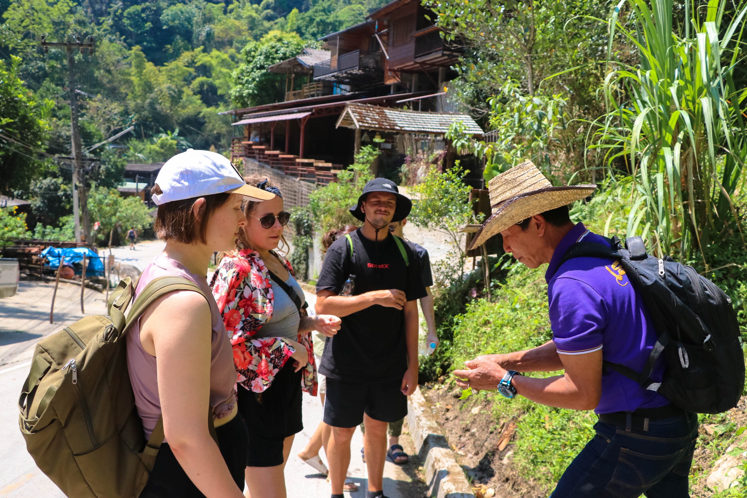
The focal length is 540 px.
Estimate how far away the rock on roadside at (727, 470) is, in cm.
285.2
